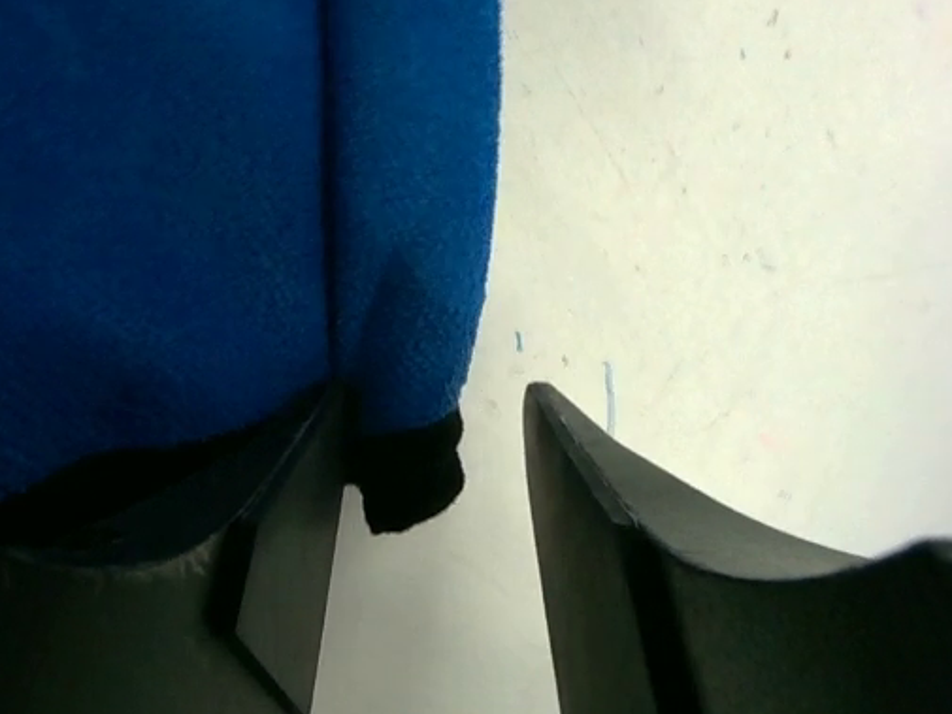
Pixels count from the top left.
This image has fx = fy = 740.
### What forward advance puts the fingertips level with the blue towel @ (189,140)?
About 0.6in

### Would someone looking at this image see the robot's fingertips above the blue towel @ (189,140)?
No

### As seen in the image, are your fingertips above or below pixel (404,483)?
Above

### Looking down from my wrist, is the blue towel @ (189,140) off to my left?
Yes

